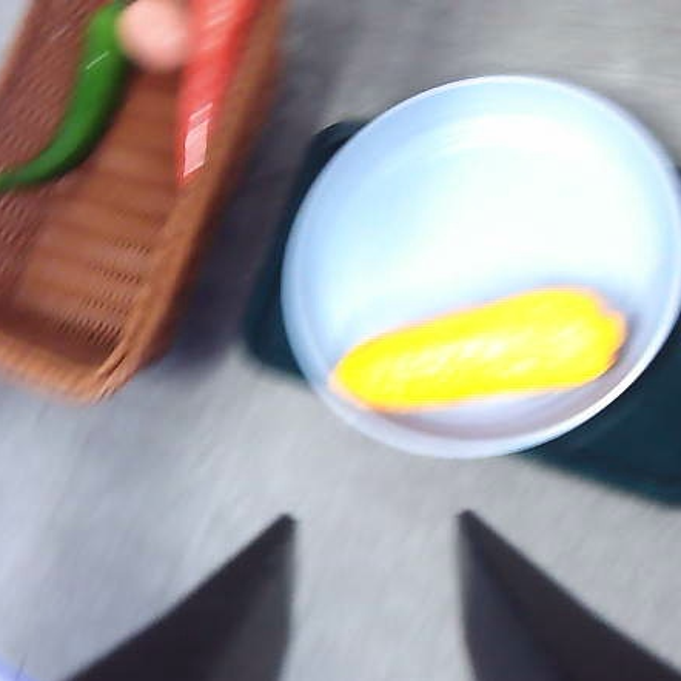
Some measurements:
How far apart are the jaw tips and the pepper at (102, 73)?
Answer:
~0.433 meters
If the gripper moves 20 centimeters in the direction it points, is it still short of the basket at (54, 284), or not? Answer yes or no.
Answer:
yes
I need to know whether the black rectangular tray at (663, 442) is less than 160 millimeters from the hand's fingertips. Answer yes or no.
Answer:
no
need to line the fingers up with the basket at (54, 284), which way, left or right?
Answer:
left
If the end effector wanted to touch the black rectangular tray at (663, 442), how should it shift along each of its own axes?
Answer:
right by 0.133 meters, down by 0.076 meters and forward by 0.182 meters
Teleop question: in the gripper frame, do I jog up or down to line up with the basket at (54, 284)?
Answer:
down
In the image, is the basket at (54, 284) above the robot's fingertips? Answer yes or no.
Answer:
yes
